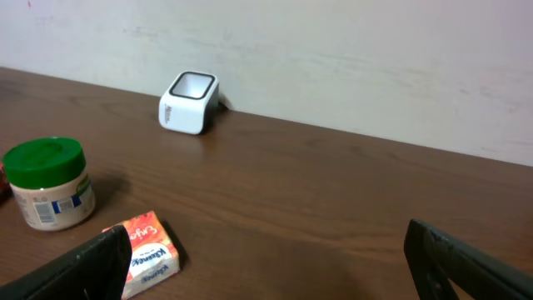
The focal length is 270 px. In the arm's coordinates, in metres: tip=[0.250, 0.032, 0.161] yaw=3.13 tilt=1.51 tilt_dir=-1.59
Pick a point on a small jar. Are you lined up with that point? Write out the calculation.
Small jar: pixel (45, 162)
Where the gripper would land if lowered vertically: below the picture
Offset right in the picture ~ -0.204 m
Offset up in the picture ~ 0.151 m
Picture right, in the arm's axes = (cos(yaw), sin(yaw)) = (cos(3.13), sin(3.13)) = (-1.000, 0.012)
Picture up, in the arm's axes = (-sin(yaw), cos(yaw)) = (-0.012, -1.000)
Move = offset right * picture right + offset up * picture up = -0.204 * (-1.000, 0.012) + 0.151 * (-0.012, -1.000) = (0.202, -0.153) m
Goal = tip + move = (0.250, 0.032) + (0.202, -0.153) = (0.452, -0.121) m
Length of the move = sqrt(0.202**2 + (-0.153)**2) = 0.253 m
Lined up (within 0.02 m)? 0.253 >= 0.02, so no
